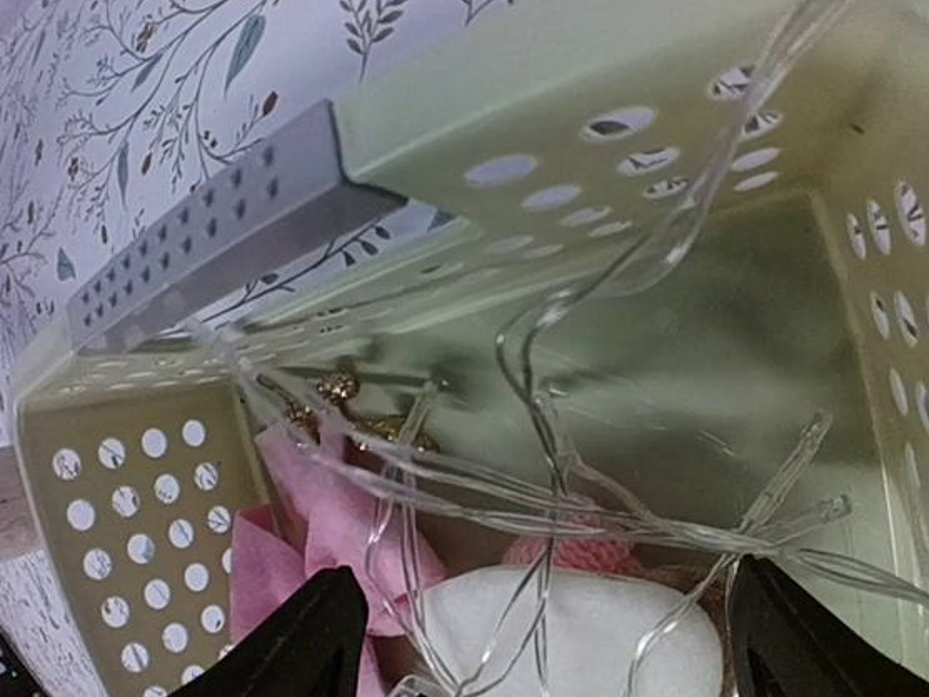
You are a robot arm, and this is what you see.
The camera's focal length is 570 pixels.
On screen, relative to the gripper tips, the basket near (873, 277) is higher.
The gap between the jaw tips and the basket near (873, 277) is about 3.3 in.
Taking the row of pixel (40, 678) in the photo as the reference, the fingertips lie above it.
